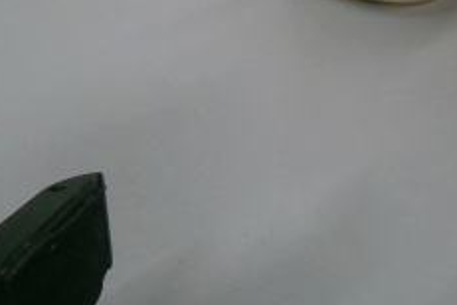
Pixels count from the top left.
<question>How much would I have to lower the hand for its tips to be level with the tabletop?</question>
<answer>The tips are 2.7 cm up.</answer>
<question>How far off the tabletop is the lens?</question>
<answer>The camera is at 12.3 cm.</answer>
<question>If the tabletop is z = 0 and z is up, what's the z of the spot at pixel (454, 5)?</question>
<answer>It's 0.0 cm up.</answer>
